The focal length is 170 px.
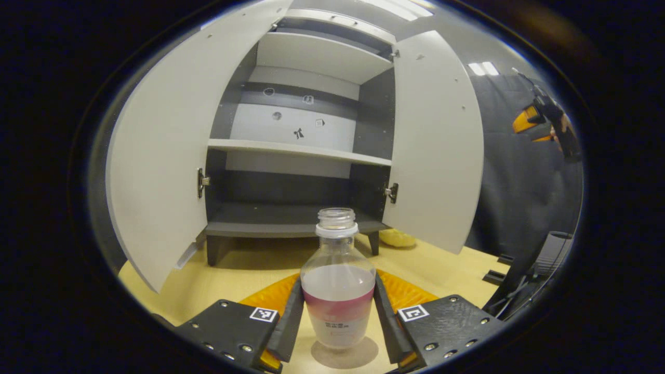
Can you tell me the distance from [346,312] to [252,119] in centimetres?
64.4

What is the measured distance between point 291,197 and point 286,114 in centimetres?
36.1

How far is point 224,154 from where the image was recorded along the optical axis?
1.464ft

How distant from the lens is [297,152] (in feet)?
1.147

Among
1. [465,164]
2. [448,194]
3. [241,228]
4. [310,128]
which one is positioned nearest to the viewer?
[465,164]

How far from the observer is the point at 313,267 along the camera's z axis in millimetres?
111

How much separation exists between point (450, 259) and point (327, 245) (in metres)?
0.564

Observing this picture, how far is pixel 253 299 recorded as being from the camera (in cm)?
8.3

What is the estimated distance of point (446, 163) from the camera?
10.97 inches

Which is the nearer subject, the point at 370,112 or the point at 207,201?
the point at 207,201

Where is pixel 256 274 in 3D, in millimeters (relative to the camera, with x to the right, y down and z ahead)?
(-178, 226, 315)

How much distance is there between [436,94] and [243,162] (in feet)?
2.076

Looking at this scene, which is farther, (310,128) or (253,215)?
(310,128)

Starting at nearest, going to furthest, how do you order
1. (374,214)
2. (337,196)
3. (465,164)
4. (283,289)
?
(283,289) → (465,164) → (374,214) → (337,196)

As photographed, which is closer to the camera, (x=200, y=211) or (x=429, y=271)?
(x=200, y=211)

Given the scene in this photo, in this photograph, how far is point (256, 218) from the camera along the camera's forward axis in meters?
0.408

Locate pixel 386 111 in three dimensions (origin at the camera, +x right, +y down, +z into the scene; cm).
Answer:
(18.1, -29.3, 46.9)

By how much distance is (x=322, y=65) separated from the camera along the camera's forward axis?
482 mm

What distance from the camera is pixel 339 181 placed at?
678 millimetres

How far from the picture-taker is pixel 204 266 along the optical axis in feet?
0.923

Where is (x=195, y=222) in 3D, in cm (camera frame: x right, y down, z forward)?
(-24.6, 6.7, 22.0)

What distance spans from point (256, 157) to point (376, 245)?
0.523 metres

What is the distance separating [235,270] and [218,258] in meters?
0.078
